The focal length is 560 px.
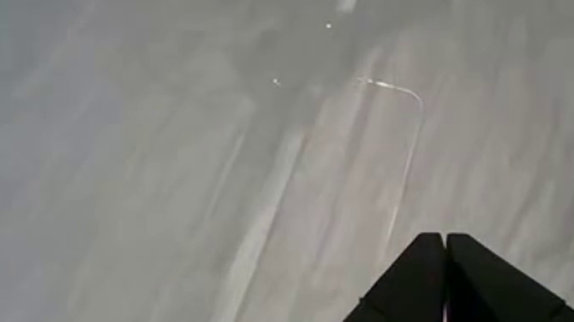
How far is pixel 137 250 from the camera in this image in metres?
0.152

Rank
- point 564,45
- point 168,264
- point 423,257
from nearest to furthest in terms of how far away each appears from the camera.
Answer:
point 423,257 < point 168,264 < point 564,45

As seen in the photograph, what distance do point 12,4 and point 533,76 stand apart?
0.173m

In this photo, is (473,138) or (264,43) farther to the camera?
(264,43)

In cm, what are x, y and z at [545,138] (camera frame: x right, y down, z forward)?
(7.6, -0.7, 15.5)

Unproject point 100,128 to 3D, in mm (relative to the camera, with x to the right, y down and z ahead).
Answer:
(-53, -10, 173)

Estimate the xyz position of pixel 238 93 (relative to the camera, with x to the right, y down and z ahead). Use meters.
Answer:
(-0.014, -0.020, 0.174)

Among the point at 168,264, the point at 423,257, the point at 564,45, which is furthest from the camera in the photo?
the point at 564,45

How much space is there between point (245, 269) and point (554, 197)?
0.282 feet

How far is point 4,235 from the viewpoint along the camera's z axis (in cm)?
15.9

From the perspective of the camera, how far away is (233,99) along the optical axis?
173 millimetres

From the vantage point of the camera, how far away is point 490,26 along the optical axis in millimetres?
177

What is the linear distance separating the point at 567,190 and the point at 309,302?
0.078m

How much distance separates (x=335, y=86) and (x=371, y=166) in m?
0.030

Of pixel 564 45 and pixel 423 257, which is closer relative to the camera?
pixel 423 257

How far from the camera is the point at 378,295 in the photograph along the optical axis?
2.99 inches

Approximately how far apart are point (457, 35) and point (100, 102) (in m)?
0.113

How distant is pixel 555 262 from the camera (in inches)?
5.39

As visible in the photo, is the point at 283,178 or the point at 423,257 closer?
the point at 423,257

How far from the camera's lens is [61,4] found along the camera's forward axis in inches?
7.89

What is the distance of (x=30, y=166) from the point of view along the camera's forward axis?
16.9 cm

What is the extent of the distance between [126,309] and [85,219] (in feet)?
0.094

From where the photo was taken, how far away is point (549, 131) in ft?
0.511
